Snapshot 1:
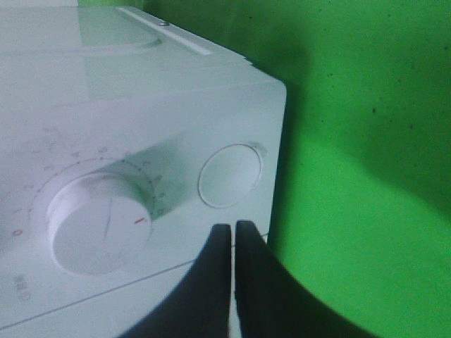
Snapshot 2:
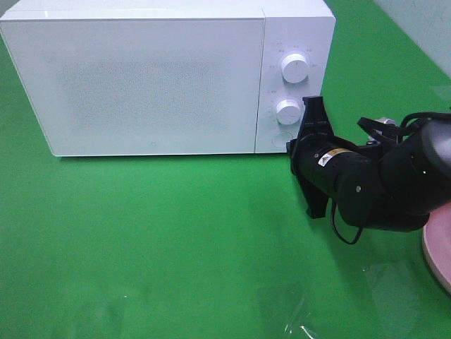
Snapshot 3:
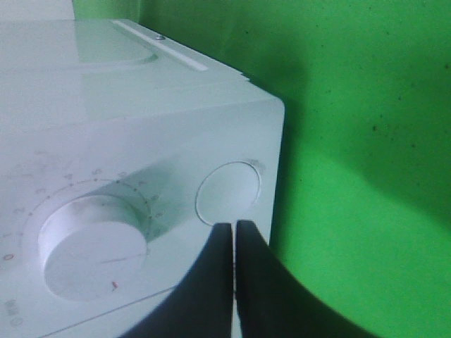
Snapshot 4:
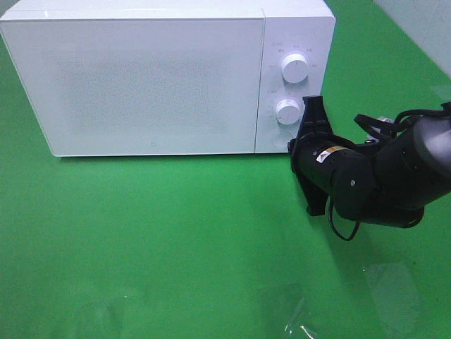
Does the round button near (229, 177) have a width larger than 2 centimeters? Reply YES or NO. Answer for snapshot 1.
YES
